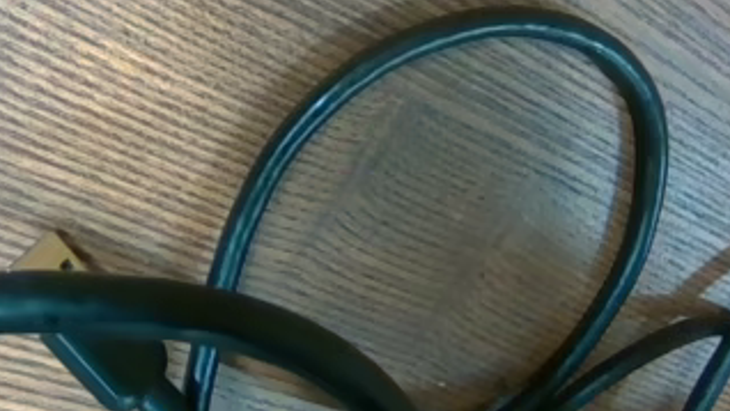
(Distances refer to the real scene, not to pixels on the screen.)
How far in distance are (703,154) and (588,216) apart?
0.098ft

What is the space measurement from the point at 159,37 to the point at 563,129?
82 millimetres

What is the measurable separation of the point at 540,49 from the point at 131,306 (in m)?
0.10

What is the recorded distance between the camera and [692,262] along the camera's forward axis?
0.18 meters

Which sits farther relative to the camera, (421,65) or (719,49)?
(719,49)

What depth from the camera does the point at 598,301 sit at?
17.8 cm

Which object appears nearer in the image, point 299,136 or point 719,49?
point 299,136

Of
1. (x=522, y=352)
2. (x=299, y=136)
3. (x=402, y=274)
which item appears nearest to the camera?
(x=299, y=136)

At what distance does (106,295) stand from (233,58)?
64mm

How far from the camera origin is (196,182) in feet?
0.43

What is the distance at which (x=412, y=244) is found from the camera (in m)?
0.15

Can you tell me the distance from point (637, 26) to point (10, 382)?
0.14 m

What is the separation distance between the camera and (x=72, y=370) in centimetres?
12.8

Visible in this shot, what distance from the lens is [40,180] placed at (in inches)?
4.79

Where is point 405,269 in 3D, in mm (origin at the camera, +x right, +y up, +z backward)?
(8, -13, -156)

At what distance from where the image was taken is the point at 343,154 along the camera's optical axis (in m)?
0.14

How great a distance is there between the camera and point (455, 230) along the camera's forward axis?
0.16 metres

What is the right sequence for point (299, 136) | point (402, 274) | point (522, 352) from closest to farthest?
point (299, 136) < point (402, 274) < point (522, 352)

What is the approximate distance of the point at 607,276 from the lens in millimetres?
177

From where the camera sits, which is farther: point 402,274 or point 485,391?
point 485,391

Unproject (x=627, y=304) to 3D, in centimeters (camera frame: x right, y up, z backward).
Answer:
(6.2, -2.4, -18.3)

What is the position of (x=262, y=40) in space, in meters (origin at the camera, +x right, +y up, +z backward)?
(-0.017, 0.028, -0.126)
